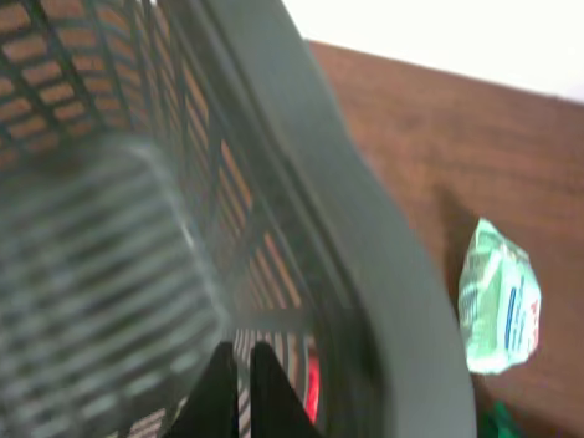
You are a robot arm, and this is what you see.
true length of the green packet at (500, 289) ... 11 centimetres
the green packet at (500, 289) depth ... 32 centimetres
